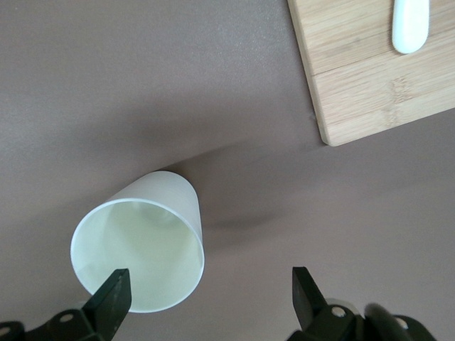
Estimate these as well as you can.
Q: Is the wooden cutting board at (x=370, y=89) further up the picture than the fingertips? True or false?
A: True.
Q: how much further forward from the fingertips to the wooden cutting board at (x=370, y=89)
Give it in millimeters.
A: 44 mm.
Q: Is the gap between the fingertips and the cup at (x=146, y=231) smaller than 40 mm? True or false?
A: False
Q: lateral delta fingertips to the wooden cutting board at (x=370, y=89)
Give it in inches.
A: 4.4 in right or so.
